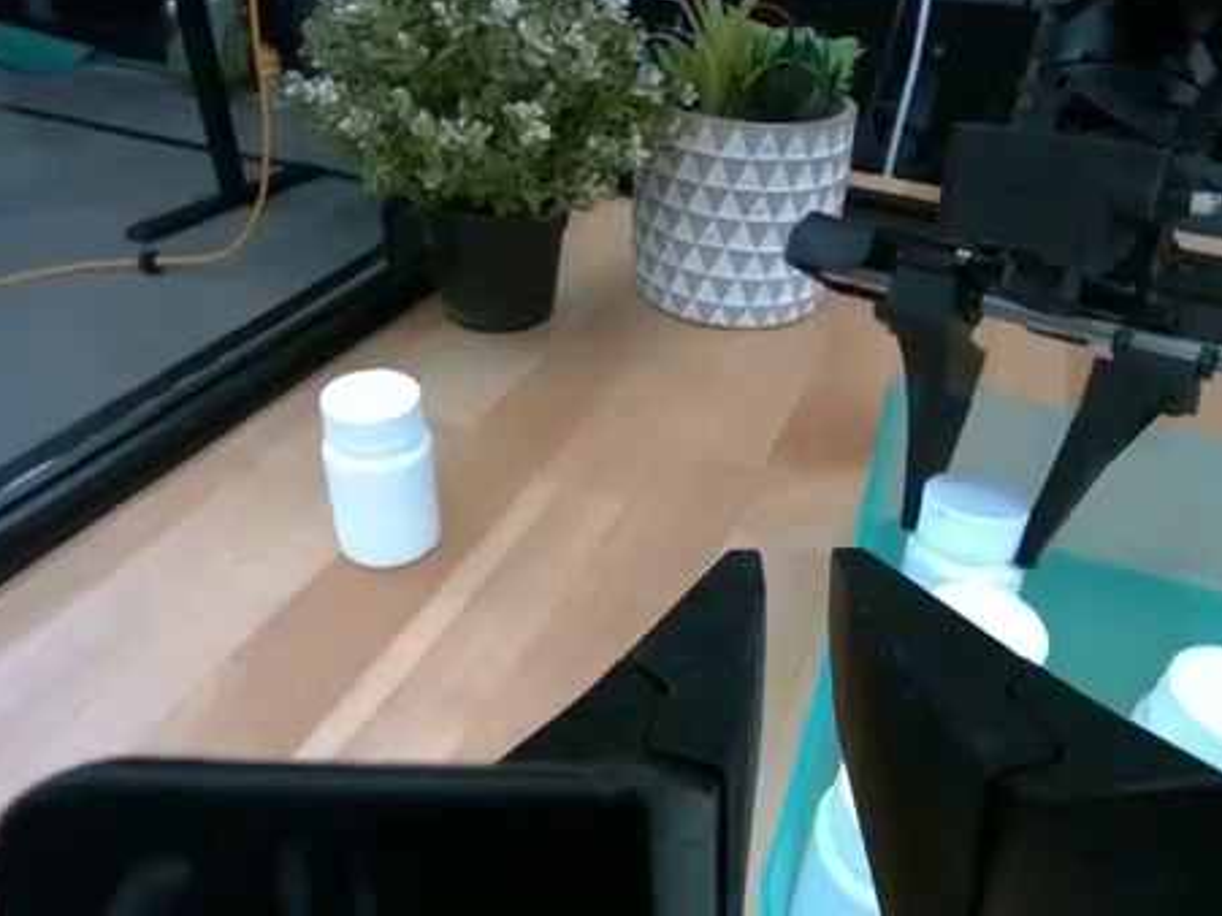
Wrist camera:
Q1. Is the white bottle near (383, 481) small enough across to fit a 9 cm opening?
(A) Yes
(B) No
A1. A

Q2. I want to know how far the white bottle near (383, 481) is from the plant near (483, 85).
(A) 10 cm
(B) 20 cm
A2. B

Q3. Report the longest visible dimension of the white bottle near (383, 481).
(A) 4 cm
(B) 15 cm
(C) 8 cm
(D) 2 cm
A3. C

